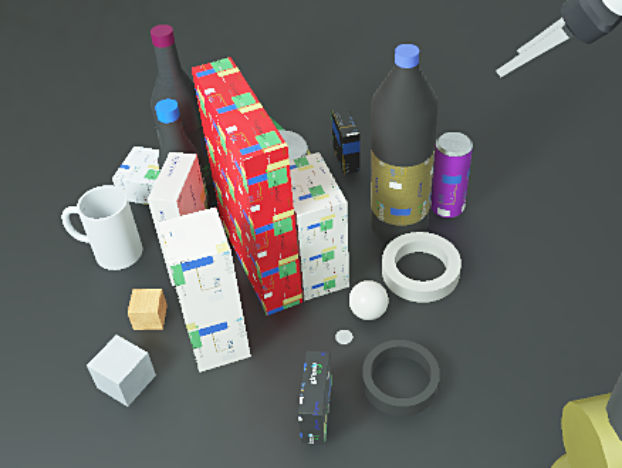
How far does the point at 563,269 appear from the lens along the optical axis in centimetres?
108.6

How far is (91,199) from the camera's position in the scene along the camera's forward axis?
110.2cm

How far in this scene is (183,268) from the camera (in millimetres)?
854

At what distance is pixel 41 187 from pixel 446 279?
682mm

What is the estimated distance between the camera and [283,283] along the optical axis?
3.358 ft

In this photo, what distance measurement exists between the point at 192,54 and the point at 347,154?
475 millimetres

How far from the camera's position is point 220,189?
1077 millimetres

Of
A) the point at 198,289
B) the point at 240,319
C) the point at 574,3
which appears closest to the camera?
the point at 574,3

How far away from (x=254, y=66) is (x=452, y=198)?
0.54 meters

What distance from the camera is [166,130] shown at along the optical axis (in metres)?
1.03

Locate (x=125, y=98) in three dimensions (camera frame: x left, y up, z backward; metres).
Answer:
(0.347, 0.253, -1.417)

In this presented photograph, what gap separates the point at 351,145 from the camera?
120.2 cm

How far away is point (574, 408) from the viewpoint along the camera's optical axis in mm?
728

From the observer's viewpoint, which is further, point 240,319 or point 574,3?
point 240,319

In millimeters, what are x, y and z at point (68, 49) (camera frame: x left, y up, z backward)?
(493, 377, -1542)

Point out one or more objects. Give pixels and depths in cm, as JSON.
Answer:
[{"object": "box", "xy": [206, 288], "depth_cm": 88.9}]

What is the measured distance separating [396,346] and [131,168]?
0.52 m
